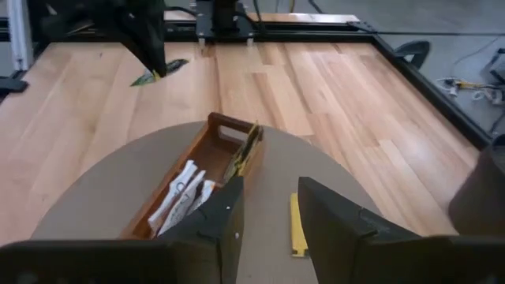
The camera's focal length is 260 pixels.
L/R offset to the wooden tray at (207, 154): 0.063 metres to the left
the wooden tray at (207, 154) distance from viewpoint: 0.307 metres
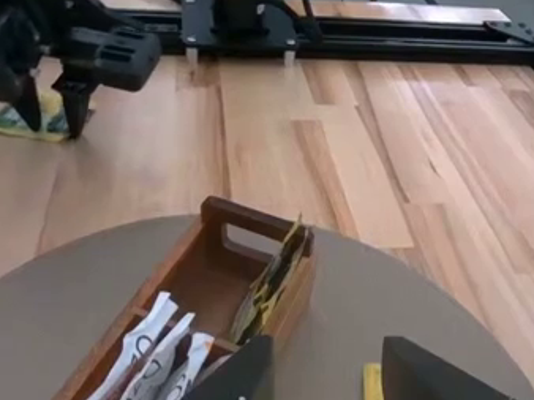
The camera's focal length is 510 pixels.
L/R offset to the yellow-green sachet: 0.254 metres to the left
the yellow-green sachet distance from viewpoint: 0.443 metres
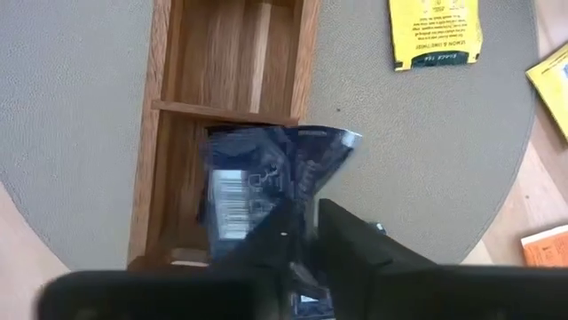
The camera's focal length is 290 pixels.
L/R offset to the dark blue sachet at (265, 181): 0.017 metres to the left
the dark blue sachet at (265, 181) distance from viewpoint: 0.119 metres
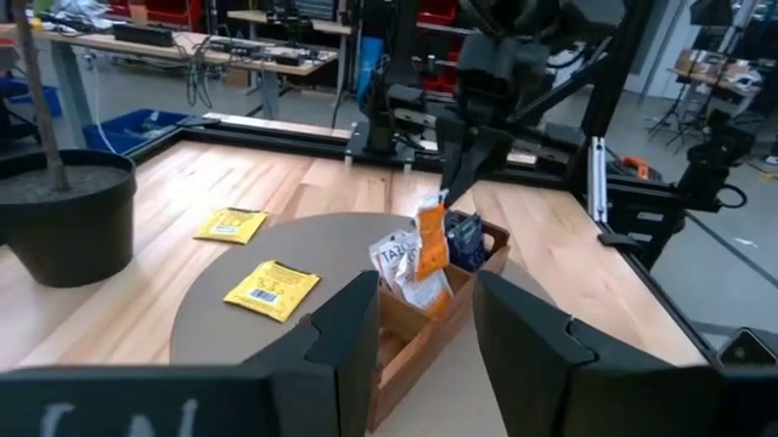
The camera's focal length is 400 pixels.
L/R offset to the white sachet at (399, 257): 0.005 metres to the left
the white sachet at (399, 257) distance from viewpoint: 0.353 metres
